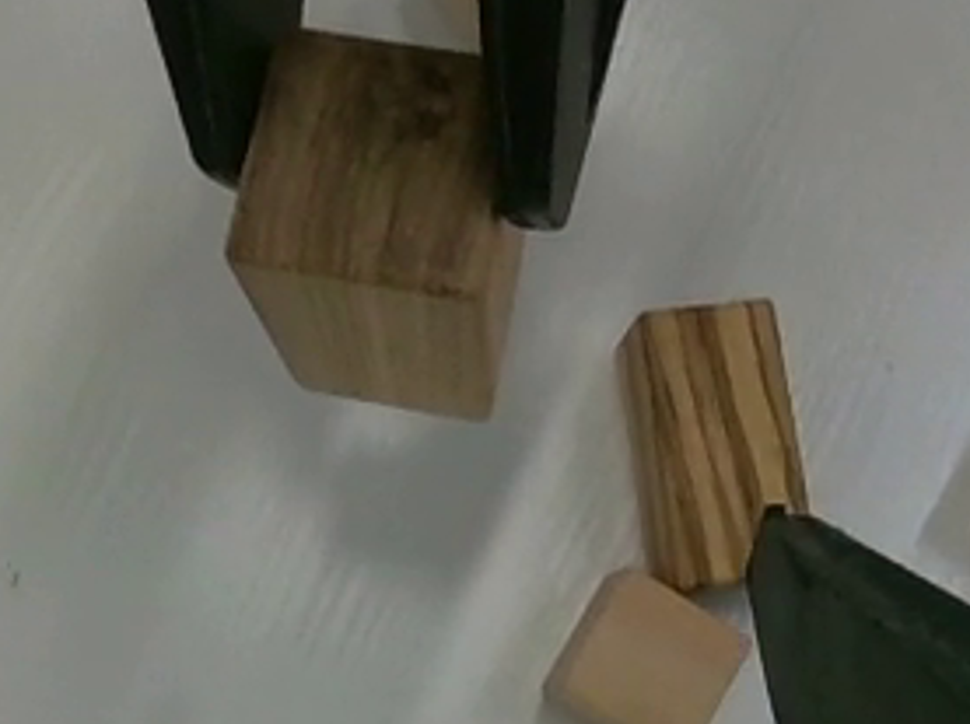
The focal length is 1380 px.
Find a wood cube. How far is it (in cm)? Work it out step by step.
Location: (649, 662)
Endpoints: (579, 627), (720, 706)
Span in pixels = sqrt((720 - 579)**2 + (706 - 627)**2) = 162 px
Actual span ~ 3.2 cm
Distance = focal length * actual span / span in pixels = 1380 * 3.2 / 162 = 27.3 cm
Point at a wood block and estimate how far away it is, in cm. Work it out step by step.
Location: (376, 257)
Endpoints: (240, 196), (519, 246)
Span in pixels = sqrt((519 - 240)**2 + (246 - 196)**2) = 283 px
Actual span ~ 3.2 cm
Distance = focal length * actual span / span in pixels = 1380 * 3.2 / 283 = 15.6 cm
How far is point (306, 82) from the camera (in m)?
0.156
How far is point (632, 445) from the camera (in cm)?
31.3
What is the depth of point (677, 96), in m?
0.332
